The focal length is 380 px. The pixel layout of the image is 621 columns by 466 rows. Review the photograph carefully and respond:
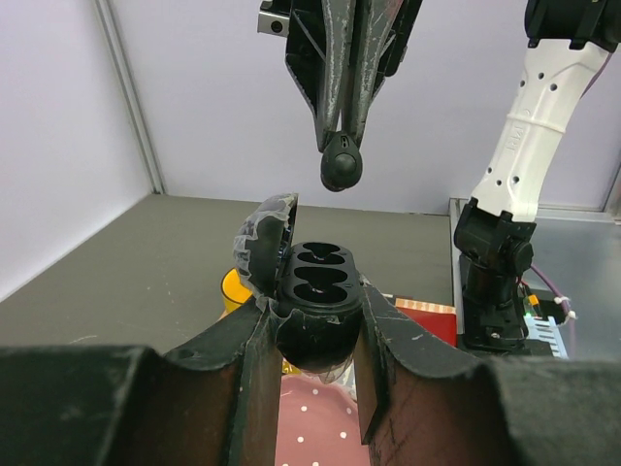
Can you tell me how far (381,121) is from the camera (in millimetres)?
760

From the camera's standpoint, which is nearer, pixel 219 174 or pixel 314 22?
pixel 314 22

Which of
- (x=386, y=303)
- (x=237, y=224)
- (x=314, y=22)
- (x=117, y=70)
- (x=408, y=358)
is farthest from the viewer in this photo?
(x=117, y=70)

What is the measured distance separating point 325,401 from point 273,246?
360mm

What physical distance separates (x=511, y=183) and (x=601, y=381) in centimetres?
45.8

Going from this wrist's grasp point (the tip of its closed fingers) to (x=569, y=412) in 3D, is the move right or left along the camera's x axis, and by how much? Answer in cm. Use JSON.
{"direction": "right", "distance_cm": 2.0}

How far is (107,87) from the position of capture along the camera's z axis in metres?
0.825

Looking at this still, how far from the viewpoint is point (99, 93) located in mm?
807

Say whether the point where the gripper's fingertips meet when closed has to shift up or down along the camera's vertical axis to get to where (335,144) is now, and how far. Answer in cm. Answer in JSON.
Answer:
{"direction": "up", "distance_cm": 5.3}

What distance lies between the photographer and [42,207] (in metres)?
0.707

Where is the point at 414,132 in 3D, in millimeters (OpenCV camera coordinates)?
(198, -202, 756)

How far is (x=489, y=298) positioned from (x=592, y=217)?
382mm

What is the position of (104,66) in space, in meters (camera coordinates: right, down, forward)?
(-0.457, -0.362, 0.811)

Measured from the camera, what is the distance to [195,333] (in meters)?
0.532

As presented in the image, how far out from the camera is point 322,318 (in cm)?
9.6

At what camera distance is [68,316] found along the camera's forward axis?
0.577 meters

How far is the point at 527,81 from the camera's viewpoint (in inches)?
16.21

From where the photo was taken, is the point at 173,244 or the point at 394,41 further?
the point at 173,244

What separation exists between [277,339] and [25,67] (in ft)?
2.651

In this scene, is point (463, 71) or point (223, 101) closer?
point (463, 71)

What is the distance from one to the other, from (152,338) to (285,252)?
484mm

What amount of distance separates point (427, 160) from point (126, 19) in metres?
0.698

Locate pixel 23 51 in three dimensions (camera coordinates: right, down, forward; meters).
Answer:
(-0.506, -0.315, 0.651)

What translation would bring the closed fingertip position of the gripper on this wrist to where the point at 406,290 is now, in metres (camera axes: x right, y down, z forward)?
(0.137, 0.068, 0.427)

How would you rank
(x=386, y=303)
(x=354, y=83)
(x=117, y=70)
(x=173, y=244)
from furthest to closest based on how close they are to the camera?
(x=117, y=70)
(x=173, y=244)
(x=354, y=83)
(x=386, y=303)

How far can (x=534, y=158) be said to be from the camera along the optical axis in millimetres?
424

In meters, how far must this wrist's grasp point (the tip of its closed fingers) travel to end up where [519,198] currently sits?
0.376
